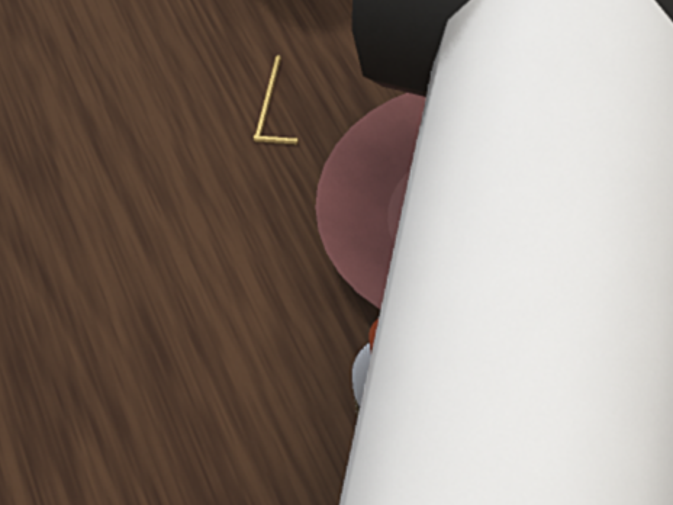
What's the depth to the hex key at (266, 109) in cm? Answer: 91.4cm
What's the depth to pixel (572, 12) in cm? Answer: 27.6cm
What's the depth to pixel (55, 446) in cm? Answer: 76.3cm
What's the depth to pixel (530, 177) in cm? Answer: 25.8cm
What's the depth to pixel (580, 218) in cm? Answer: 25.2cm
